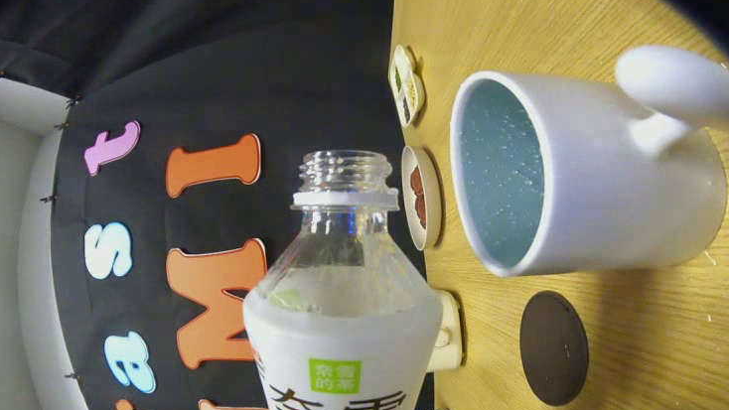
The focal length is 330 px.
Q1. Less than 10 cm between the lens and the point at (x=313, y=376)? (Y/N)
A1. Y

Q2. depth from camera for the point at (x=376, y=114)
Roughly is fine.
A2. The estimated depth of the point at (x=376, y=114) from the camera is 84 cm.

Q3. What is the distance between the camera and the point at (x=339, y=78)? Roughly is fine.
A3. The point at (x=339, y=78) lies at roughly 88 cm from the camera.

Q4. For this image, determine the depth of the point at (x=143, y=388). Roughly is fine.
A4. In camera coordinates, the point at (x=143, y=388) has a depth of 67 cm.

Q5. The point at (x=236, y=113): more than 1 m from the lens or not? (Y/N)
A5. N

